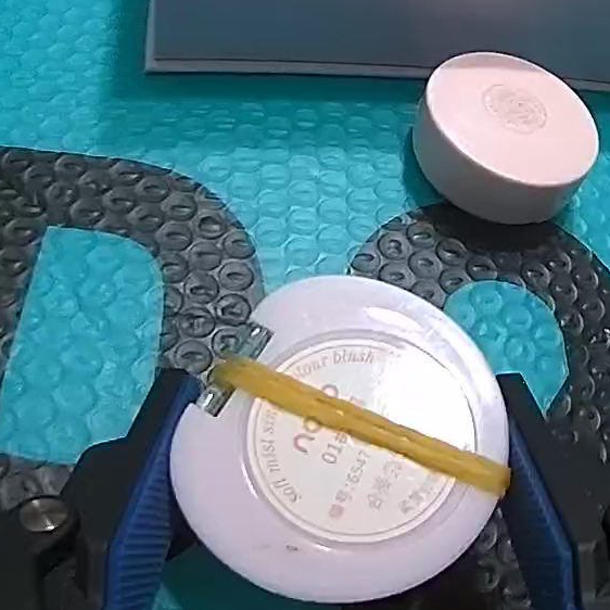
Prompt: For a person standing where the camera is and facing the same way, which hand, right or left, is nearer to the round pink-topped jar?
Response: right

Prompt: Of the two ends of the x-interval covering the round pink-topped jar and the flat round white compact, which, left or right, is set by the flat round white compact?
Response: left

Prompt: If you moved straight from the lens to each object at the same pace, which trip, to the round pink-topped jar or the flat round white compact, would be slower?
Response: the round pink-topped jar

Prompt: With focus locked on the flat round white compact, does the round pink-topped jar sit behind the focus or in front of the focus?
Response: behind the focus

Prompt: If you spun the picture half a turn, which of the round pink-topped jar or the flat round white compact would sit lower in the frame?
Response: the round pink-topped jar

